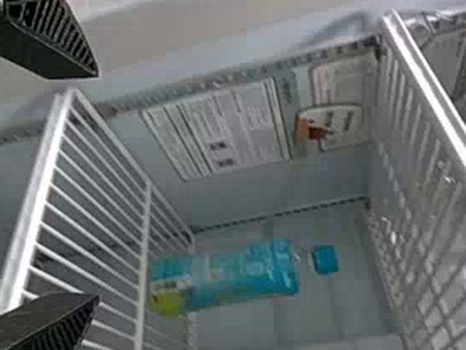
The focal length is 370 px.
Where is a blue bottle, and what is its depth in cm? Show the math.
Position in the image: (232, 276)
Opposite edges: (150, 289), (297, 266)
Size in the image = √((297 − 150)² + (289 − 266)²) = 149 px
Physical size ≈ 15.9 cm
Distance = focal length × physical size / size in the image = 370 × 15.9 / 149 = 39.5 cm
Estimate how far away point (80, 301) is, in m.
0.160
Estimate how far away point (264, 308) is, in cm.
54.0
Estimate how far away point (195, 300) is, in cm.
38.8
